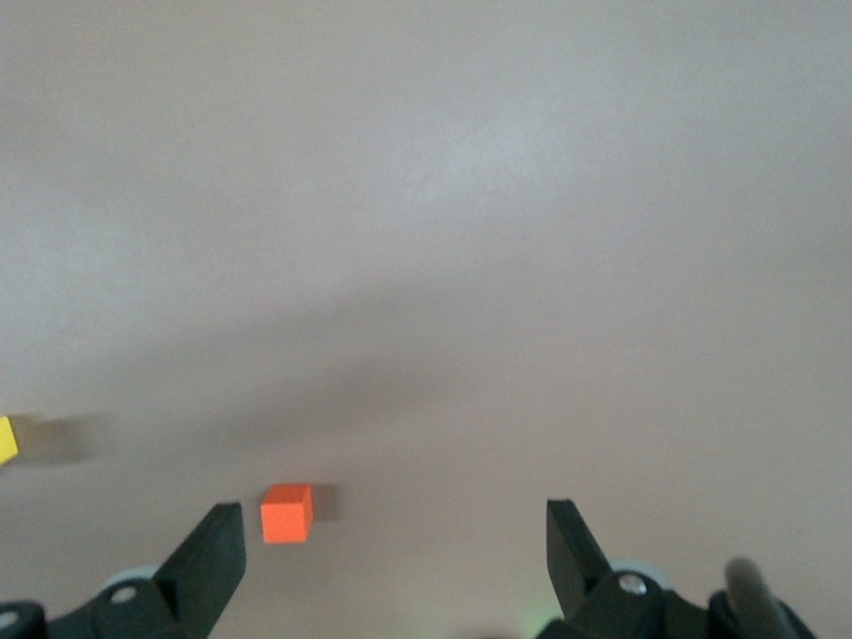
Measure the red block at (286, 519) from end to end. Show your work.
True span ≈ 6.6 cm
Opposite edges: (286, 485), (286, 542)
Span in pixels = 542 - 485 = 57 px
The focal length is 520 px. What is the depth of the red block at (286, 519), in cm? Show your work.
Distance from the camera = focal length × true span / span in pixels = 520 × 6.6 / 57 = 60.2 cm
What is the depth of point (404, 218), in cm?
59.1
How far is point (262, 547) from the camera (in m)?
0.663
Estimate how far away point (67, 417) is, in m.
0.620
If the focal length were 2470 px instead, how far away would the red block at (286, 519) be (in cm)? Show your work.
Distance from the camera = focal length × true span / span in pixels = 2470 × 6.6 / 57 = 286.0 cm
